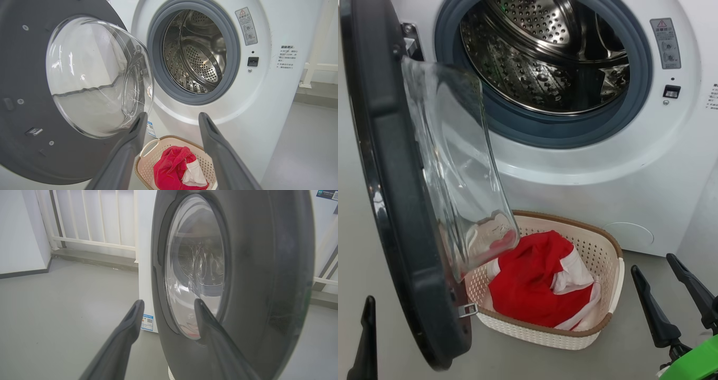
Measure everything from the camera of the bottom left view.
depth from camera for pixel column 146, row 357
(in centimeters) 59.6 centimeters.
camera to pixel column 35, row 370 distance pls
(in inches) Close to 19.6 inches.
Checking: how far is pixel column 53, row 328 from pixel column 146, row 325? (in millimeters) roughly 534 millimeters
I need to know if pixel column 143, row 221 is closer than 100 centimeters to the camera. yes
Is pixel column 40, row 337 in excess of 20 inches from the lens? yes
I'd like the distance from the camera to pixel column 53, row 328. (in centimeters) Roughly 71.0 centimeters from the viewpoint.
